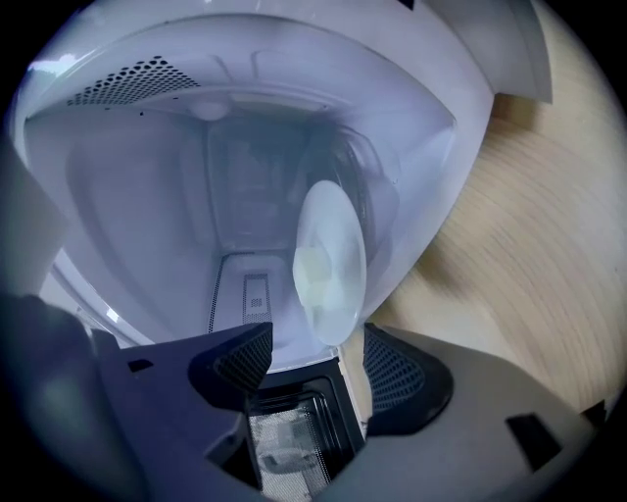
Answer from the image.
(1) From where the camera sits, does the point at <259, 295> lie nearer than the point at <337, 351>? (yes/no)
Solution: No.
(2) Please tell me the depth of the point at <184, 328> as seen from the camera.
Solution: 159mm.
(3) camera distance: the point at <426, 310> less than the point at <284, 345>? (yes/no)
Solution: Yes.
